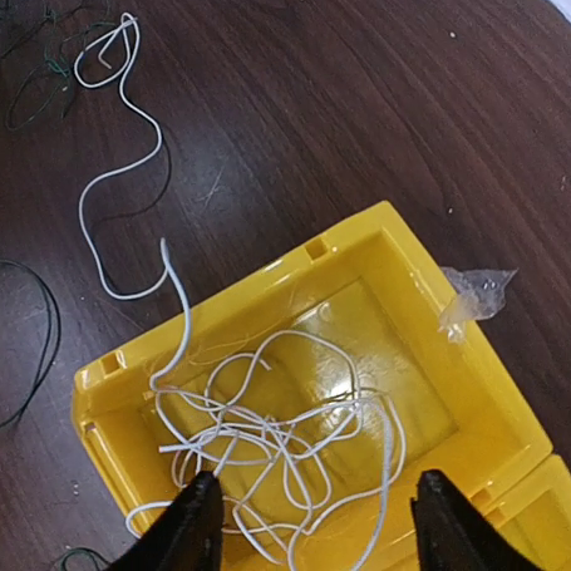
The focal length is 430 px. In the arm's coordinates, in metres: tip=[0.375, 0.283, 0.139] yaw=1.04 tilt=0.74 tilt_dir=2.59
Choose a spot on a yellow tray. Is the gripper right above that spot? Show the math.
Yellow tray: at (363, 288)
Going straight down, the gripper lands at: (314, 447)
Gap right in the picture ≈ 0.028 m
Gap up in the picture ≈ 0.083 m
Picture right, in the arm's axes = (cos(yaw), sin(yaw)) = (cos(1.04), sin(1.04)) = (0.506, 0.862)
Picture up, in the arm's axes = (-sin(yaw), cos(yaw)) = (-0.862, 0.506)
Move = gap right × picture right + gap up × picture up = 0.028 × (0.506, 0.862) + 0.083 × (-0.862, 0.506) = (-0.057, 0.066) m
Target = tip + move = (0.375, 0.283) + (-0.057, 0.066) = (0.318, 0.349) m
Length of the move = √((-0.057)² + 0.066²) = 0.087 m
Lined up (within 0.02 m)? 0.087 ≥ 0.02, so no
